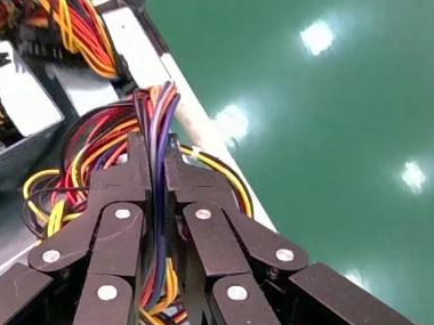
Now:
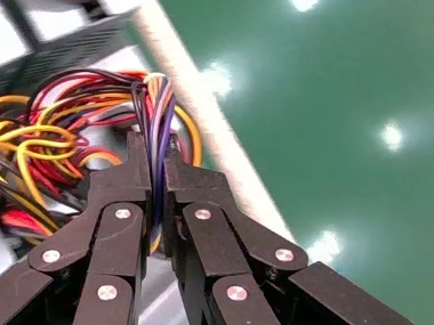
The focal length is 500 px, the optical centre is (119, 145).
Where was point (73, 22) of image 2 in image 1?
[105, 98]
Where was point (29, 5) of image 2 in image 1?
[67, 83]
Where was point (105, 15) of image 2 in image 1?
[135, 88]
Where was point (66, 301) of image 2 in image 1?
on the gripper
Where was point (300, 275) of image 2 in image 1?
on the gripper
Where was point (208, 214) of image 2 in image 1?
on the gripper
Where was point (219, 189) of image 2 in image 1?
on the gripper
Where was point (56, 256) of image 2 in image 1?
on the gripper
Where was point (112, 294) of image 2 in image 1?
on the gripper
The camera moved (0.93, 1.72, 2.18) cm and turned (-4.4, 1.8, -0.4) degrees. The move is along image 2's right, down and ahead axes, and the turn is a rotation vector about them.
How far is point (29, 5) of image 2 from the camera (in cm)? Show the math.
Same point in image 1: (67, 83)
Lens distortion: small
With the camera's turn undone = (67, 83) rotated by (4.4, -1.8, 0.4) degrees = (51, 43)
Disparity in y = 43 - 5 = 38 px
Pixels from centre = 43 - 145 = -102 px
Depth = (focal length · move down - pixels from centre · move ahead) / disparity = (500 · 1.72 - (-102) · 2.18) / 38 = (860 - (-222.36)) / 38 = 1082.36 / 38 = 28.5 cm
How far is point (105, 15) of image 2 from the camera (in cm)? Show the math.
Same point in image 1: (135, 88)
Lens distortion: small
With the camera's turn undone = (135, 88) rotated by (4.4, -1.8, 0.4) degrees = (120, 49)
Disparity in y = 49 - 15 = 34 px
Pixels from centre = 49 - 145 = -96 px
Depth = (focal length · move down - pixels from centre · move ahead) / disparity = (500 · 1.72 - (-96) · 2.18) / 34 = (860 - (-209.28)) / 34 = 1069.28 / 34 = 31.4 cm
